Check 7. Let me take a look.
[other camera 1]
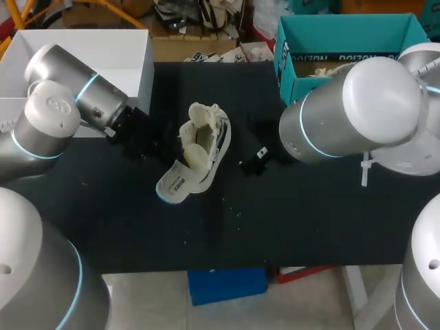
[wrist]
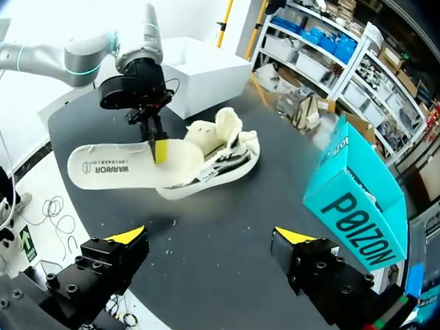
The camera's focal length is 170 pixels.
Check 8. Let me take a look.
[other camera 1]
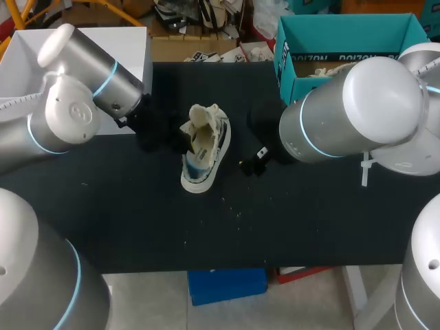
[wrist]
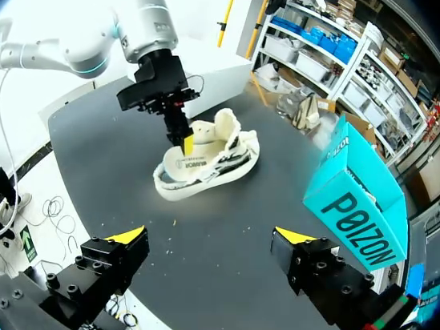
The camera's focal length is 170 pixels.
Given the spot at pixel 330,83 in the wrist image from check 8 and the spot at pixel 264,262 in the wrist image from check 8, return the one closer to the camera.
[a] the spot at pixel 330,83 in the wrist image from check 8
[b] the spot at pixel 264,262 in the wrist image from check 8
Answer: b
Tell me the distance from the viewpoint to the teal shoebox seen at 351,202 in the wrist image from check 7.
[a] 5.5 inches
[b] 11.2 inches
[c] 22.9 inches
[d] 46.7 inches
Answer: b
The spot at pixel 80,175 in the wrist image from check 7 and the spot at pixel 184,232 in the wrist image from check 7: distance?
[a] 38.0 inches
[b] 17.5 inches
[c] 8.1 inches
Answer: c
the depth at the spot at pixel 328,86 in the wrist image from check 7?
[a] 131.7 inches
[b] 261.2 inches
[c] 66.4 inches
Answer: c
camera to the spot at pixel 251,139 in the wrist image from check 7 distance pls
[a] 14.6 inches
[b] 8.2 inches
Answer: a
